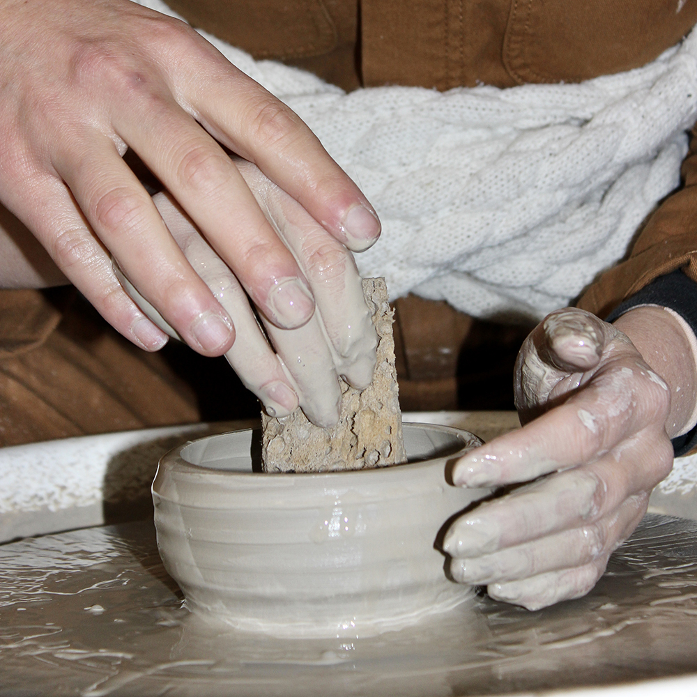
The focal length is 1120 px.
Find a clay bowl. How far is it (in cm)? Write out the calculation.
Location: (311, 535)
Endpoints: (158, 532), (481, 496)
Size in the image = √((481 - 158)² + (532 - 496)²) = 325 px
True size ≈ 13.1 cm
Depth = focal length × true size / size in the image = 1120 × 13.1 / 325 = 45.1 cm
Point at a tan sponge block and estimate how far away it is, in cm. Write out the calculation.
Location: (356, 417)
Endpoints: (307, 470), (392, 311)
Size in the image = √((392 - 307)² + (470 - 311)²) = 180 px
True size ≈ 8.2 cm
Depth = focal length × true size / size in the image = 1120 × 8.2 / 180 = 51.0 cm
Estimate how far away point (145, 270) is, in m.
0.459
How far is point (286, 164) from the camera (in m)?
0.472
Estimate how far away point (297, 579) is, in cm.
44.8
